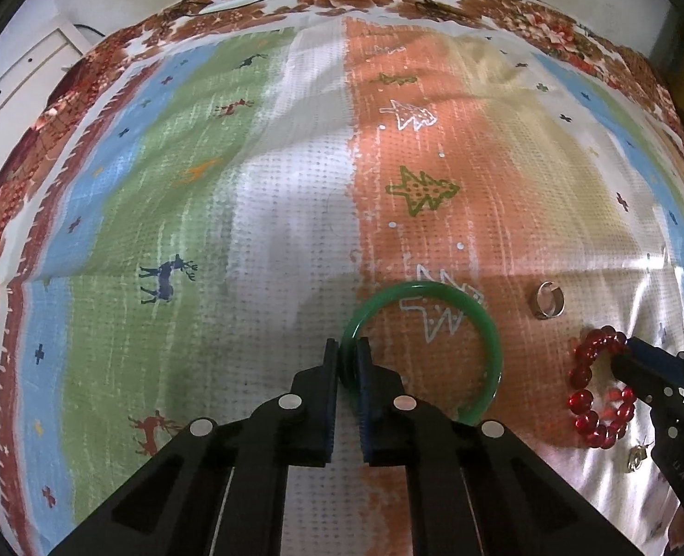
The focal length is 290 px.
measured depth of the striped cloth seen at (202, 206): 146 millimeters
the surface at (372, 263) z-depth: 134 millimeters
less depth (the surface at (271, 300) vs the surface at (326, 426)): the surface at (326, 426)
